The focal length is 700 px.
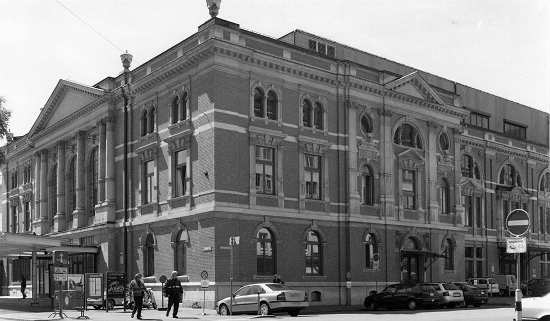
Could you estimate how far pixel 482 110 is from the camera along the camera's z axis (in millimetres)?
62875

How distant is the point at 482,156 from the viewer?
56.5 m

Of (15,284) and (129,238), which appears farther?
(15,284)

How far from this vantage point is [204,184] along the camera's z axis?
34594 millimetres

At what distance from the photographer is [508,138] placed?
5947cm

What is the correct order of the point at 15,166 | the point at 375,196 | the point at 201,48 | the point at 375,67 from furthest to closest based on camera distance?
the point at 15,166, the point at 375,67, the point at 375,196, the point at 201,48

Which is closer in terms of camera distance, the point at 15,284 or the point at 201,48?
the point at 201,48

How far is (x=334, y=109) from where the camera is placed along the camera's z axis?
1570 inches

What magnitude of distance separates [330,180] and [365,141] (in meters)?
3.54

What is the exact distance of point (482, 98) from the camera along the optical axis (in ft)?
207

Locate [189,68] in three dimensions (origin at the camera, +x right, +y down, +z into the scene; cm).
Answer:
(-444, -475, 3628)

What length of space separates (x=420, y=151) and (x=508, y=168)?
745 inches

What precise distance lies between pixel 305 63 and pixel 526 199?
1222 inches

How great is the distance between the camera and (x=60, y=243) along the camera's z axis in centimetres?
4062

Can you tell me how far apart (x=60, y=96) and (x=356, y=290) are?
24842 millimetres

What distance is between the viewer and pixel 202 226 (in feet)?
113

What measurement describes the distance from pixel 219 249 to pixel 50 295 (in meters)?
15.5

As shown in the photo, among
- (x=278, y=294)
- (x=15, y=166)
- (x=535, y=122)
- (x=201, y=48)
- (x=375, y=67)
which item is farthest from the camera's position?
(x=535, y=122)

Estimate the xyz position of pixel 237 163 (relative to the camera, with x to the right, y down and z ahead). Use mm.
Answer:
(-1881, 167, 34719)

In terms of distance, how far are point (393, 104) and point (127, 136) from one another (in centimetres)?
1624

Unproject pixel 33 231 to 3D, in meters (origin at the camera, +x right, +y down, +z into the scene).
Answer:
(-17.92, 5.30, 52.00)

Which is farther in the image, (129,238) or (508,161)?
(508,161)

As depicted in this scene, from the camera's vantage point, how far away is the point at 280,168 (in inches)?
1443
